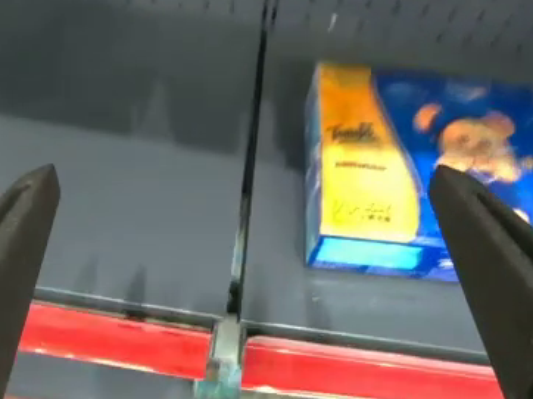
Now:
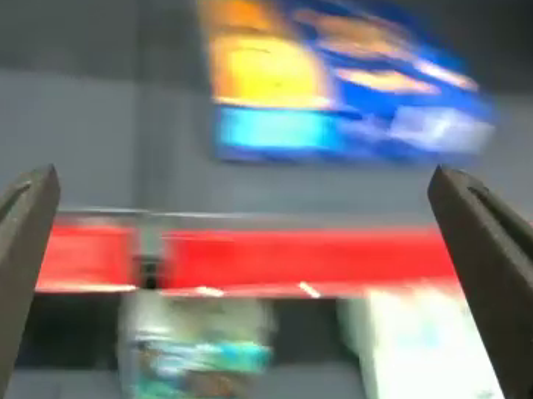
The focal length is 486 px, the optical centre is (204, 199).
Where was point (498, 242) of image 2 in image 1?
on the gripper
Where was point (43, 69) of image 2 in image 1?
[151, 132]
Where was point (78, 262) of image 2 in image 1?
[165, 355]
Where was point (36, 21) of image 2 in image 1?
[148, 66]
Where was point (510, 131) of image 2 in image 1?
out of view
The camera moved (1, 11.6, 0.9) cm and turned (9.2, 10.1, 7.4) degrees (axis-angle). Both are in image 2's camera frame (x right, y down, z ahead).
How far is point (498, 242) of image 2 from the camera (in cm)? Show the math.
In image 1: it moves with the camera, so can't triangulate
Depth by eye ~ 9.8 cm
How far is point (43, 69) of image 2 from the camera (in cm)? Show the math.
In image 1: (151, 132)
Lens distortion: small
Without the rotation = (151, 132) rotated by (-9.2, -10.1, -7.4) degrees = (59, 223)
Disparity in y = 223 - 69 = 154 px
Pixels from centre = 223 - 199 = 24 px
Depth = (focal length * move down - pixels from centre * move ahead) / disparity = (486 * 11.6 - 24 * 0.9) / 154 = (5637.6 - 21.6) / 154 = 5616 / 154 = 36.5 cm
